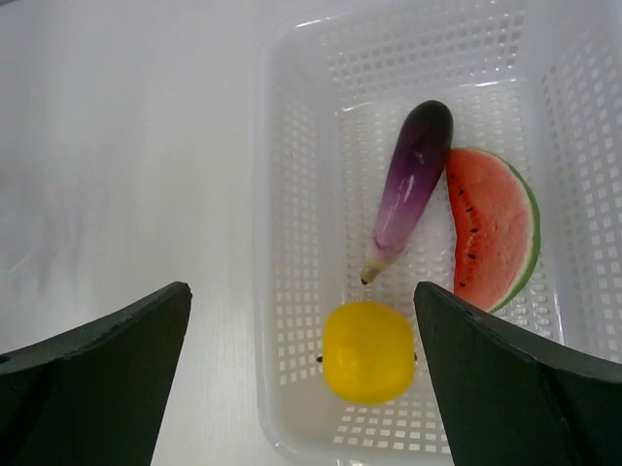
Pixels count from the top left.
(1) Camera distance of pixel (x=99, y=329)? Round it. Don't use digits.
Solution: Nine centimetres
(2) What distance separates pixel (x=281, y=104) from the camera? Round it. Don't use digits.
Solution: Thirty-two centimetres
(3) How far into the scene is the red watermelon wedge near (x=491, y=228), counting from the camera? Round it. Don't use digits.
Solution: Thirty centimetres
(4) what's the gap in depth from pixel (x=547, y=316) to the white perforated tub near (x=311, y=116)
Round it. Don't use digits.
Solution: Five centimetres
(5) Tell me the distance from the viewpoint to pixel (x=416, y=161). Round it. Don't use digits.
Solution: Thirty-two centimetres
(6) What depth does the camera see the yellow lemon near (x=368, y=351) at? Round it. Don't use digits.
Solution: Twenty-eight centimetres
